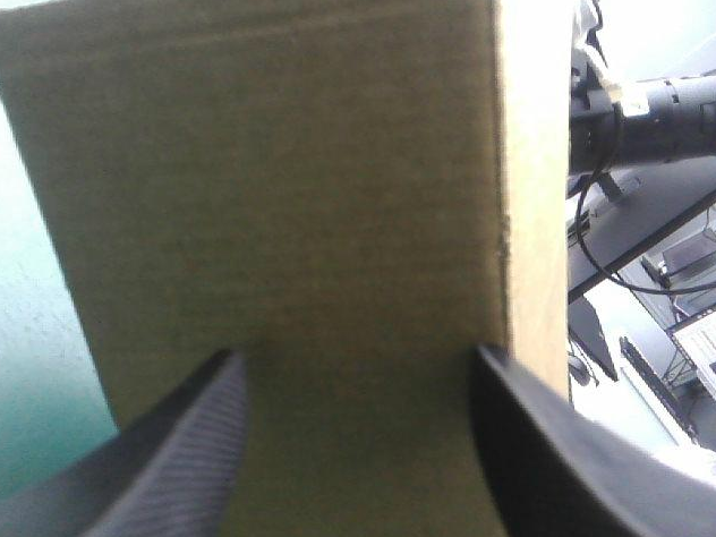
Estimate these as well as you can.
- What's the distance to the brown board located at [278, 167] from the camera position? I need it in inches.
- 4.3 inches
- How far is the surface at [602, 485] from where the picture was taken? I need it in inches.
- 2.8 inches
- The surface at [27, 425] or the surface at [461, 142], which one's closer?
- the surface at [461, 142]
- How far from the camera would you say the surface at [90, 391] is? I need it in inches.
- 14.8 inches
- What depth does the camera see the surface at [201, 18] at? I need it in inches.
- 3.9 inches
- From this vantage point, how far off is the surface at [538, 495]? I need it in inches.
- 3.6 inches
- Tell me how far into the scene the surface at [142, 338] sits, measured from the camera. I need it in inches.
- 5.1 inches
- If you measured straight from the brown board located at [278, 167] to the surface at [538, 495] with a ruler, what would you get? I need it in inches.
- 2.9 inches
